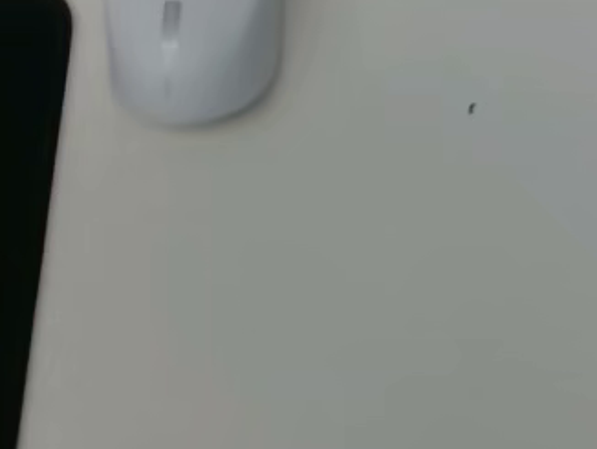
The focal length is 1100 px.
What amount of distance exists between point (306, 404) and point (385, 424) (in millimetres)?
24

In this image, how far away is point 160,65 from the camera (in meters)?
0.367

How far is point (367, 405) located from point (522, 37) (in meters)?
0.132

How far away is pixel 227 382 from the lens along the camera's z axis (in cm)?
32.8

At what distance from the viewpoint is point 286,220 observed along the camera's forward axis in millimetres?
345

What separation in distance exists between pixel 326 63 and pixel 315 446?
0.413 feet

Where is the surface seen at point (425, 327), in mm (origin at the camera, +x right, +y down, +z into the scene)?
(38, 31, 326)

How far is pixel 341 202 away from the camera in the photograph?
34.4 cm

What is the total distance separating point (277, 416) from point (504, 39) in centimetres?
14.3

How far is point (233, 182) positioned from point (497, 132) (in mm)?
85

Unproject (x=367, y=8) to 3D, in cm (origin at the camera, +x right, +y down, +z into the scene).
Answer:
(2.3, -7.2, 37.0)

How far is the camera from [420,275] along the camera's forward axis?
332 millimetres

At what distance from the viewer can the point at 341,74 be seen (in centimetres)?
36.2

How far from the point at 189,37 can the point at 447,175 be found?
0.319ft

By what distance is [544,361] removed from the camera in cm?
31.7

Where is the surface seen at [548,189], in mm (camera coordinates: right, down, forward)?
(77, -11, 337)

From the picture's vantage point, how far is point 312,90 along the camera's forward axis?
361 mm

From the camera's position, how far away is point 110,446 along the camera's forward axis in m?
0.326
